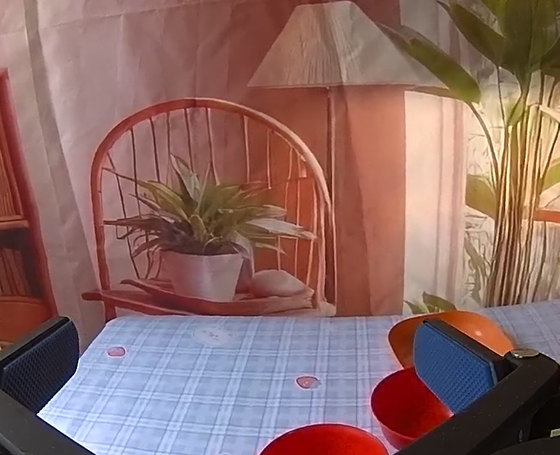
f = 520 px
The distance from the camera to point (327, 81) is 729 mm.
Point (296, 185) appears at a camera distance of 795 mm.
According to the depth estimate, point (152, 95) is 781 mm from the camera.
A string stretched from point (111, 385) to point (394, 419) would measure 347 mm.
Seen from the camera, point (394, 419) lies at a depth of 522 mm.
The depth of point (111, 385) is 622 mm.
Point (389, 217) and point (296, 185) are 151 mm apart.
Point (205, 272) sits 873 mm from the camera.
